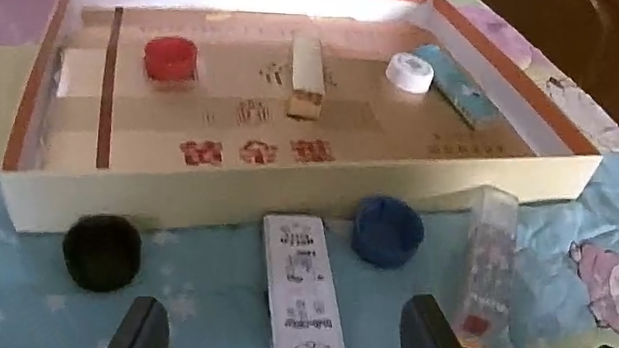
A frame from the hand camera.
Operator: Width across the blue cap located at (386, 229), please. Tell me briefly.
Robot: 3.0 centimeters or so.
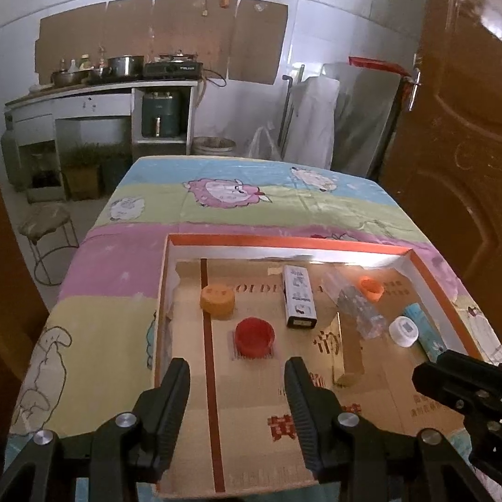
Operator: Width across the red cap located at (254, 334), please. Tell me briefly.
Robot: 3.0 centimeters or so.
